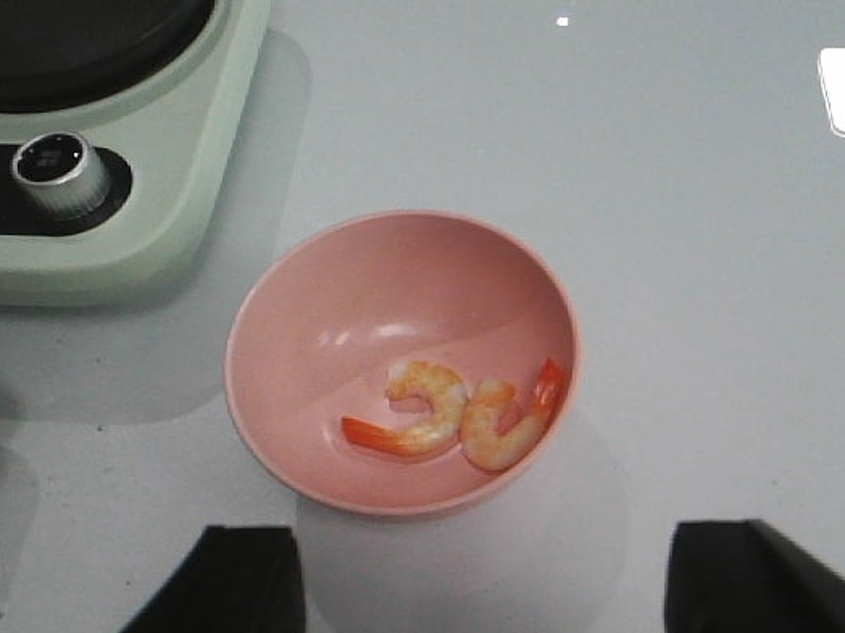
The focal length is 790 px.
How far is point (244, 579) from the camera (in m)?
0.098
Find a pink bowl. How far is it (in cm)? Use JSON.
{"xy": [387, 289], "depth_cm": 34.8}
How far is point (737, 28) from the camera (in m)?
0.474
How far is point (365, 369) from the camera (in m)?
0.350
